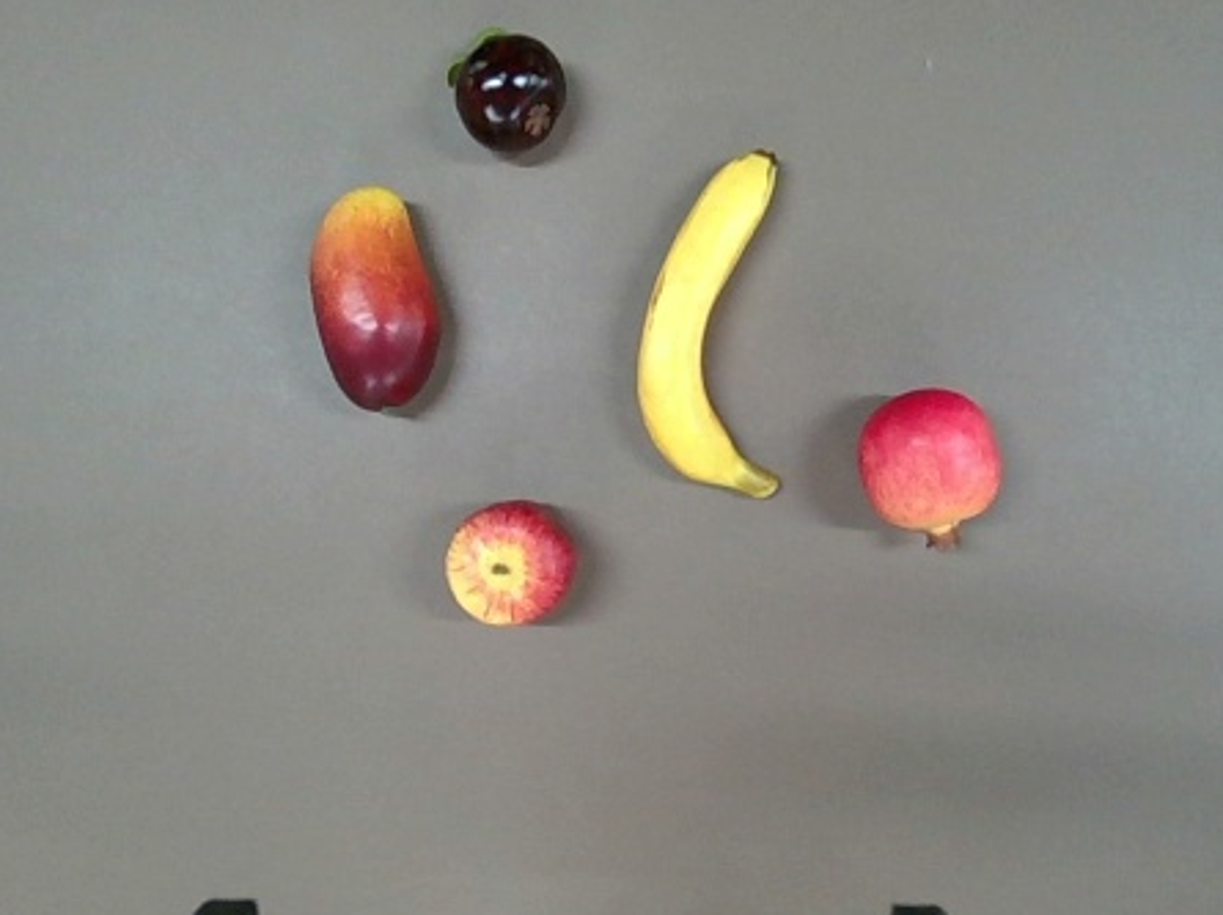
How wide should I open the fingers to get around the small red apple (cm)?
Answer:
About 7.2cm.
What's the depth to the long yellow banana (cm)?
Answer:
About 59.2cm.
